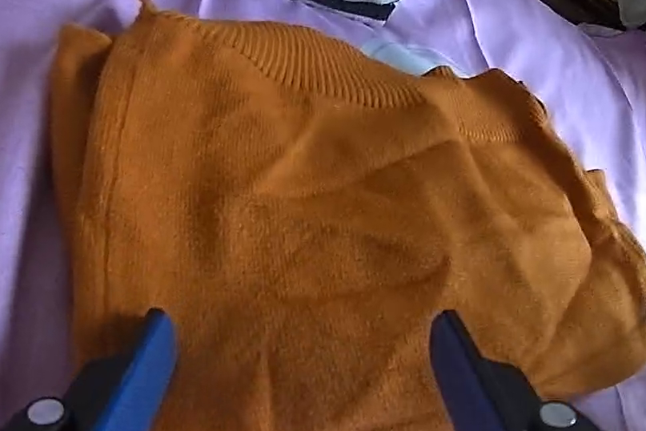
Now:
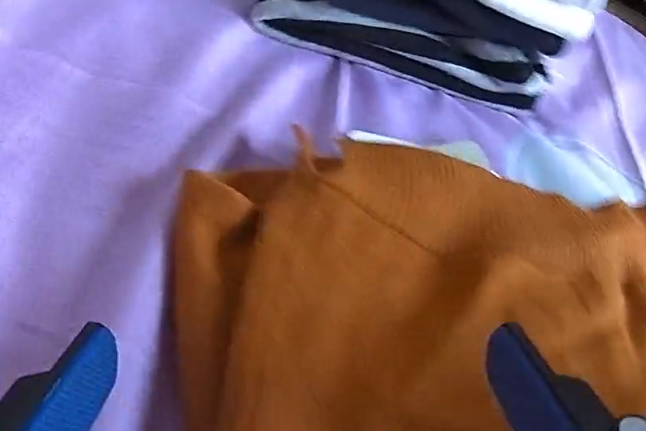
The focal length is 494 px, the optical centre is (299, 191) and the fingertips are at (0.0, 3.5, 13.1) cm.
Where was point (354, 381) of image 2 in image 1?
[203, 171]
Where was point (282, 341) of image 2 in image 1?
[137, 137]
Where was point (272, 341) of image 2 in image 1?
[127, 131]
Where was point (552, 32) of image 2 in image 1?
out of view
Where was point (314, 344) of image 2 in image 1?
[164, 139]
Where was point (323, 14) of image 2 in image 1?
out of view
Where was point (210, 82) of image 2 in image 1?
out of view
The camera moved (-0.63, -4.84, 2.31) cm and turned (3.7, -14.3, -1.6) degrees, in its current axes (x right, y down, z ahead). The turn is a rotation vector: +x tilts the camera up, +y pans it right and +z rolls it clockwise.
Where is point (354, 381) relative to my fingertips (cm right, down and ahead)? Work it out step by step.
In image 1: (203, 171)
Lens distortion: small
Corrected for the turn = (203, 171) rotated by (-3.7, 14.3, 1.6) degrees = (328, 202)
Disparity in y = 202 - 381 = -179 px
Pixels from centre = 202 - 191 = 11 px
Depth = (focal length * move down - pixels from centre * move ahead) / disparity = (494 * (-4.84) - 11 * 2.31) / (-179) = (-2390.96 - 25.41) / (-179) = -2416.37 / (-179) = 13.5 cm
Right of the camera ~ 1.6 cm
Down from the camera ~ 5.5 cm
From the fingertips = (right, down, depth) - fingertips = (1.6, 5.5, 13.5) - (0.0, 3.5, 13.1) = (1.6, 2.0, 0.4) cm
Between the fingers? no
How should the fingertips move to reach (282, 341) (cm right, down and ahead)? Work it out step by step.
In image 1: (137, 137)
Lens distortion: small
Corrected for the turn = (137, 137) rotated by (-3.7, 14.3, 1.6) degrees = (267, 168)
Disparity in y = 168 - 341 = -173 px
Pixels from centre = 168 - 191 = -23 px
Depth = (focal length * move down - pixels from centre * move ahead) / disparity = (494 * (-4.84) - (-23) * 2.31) / (-173) = (-2390.96 - (-53.13)) / (-173) = -2337.83 / (-173) = 13.5 cm
Right of the camera ~ -0.5 cm
Down from the camera ~ 4.3 cm
From the fingertips = (right, down, depth) - fingertips = (-0.5, 4.3, 13.5) - (0.0, 3.5, 13.1) = (-0.5, 0.8, 0.4) cm
Between the fingers? yes
